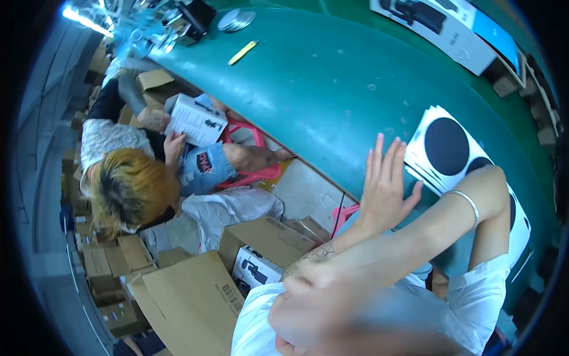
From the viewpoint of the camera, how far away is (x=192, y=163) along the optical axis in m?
0.678

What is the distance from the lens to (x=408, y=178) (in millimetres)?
255

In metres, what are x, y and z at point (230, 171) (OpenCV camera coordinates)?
(-0.209, -0.027, 0.688)

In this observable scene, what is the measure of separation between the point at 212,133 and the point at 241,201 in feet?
1.072

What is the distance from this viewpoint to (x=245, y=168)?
0.754m

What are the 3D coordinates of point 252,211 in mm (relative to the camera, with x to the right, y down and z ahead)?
(-148, 154, 826)

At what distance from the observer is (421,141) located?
0.225 meters

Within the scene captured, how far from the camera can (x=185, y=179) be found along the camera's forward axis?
2.198ft

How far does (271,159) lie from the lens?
2.847 ft

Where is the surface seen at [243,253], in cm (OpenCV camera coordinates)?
(-16.9, 30.6, 67.9)

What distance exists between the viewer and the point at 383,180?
237mm

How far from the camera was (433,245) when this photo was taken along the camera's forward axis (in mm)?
105

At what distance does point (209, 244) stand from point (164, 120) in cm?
53.8

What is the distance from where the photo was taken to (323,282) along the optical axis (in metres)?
0.100

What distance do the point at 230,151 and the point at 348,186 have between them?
0.500 metres
